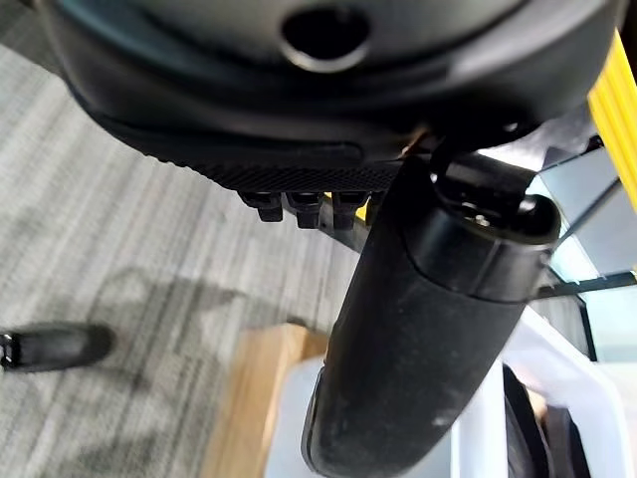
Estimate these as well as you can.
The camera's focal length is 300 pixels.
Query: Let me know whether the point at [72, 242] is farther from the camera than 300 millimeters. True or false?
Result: True
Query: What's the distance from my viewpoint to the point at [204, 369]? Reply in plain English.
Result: About 538 millimeters from the camera.
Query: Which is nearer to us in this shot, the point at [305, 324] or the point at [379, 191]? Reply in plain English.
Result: That would be the point at [379, 191].
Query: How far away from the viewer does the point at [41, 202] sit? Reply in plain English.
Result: Its depth is about 491 millimeters.
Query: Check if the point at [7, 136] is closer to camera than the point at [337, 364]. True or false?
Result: False
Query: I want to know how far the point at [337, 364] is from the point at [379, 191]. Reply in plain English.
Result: Straight line: 54 millimeters.
